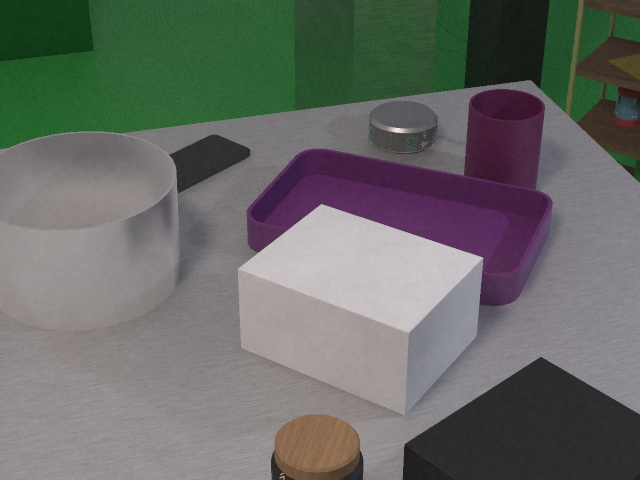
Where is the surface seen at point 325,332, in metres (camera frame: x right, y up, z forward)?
(0.005, -0.082, 1.065)

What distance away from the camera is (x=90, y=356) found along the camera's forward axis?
1.129 metres

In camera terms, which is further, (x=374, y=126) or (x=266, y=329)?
(x=374, y=126)

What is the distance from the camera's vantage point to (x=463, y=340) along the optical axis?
3.697 feet

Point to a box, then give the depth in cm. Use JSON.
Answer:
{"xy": [360, 306], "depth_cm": 104.0}

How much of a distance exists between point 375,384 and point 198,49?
2.929m

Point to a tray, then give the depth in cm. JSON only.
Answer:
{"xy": [414, 209], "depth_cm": 135.1}

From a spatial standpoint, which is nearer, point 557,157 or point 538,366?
point 538,366

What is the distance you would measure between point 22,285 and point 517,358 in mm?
472

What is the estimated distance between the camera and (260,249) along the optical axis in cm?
127.7

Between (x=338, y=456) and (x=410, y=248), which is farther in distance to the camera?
(x=410, y=248)

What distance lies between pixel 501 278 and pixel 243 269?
264 mm

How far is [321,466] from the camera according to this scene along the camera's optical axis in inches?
34.04

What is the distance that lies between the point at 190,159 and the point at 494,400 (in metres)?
0.586

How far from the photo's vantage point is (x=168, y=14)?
4113 mm

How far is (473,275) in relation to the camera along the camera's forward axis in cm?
109.8

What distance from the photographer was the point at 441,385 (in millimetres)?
1093

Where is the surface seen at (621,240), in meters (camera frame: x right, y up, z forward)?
(0.326, -0.001, 1.302)

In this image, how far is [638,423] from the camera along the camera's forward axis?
966 millimetres
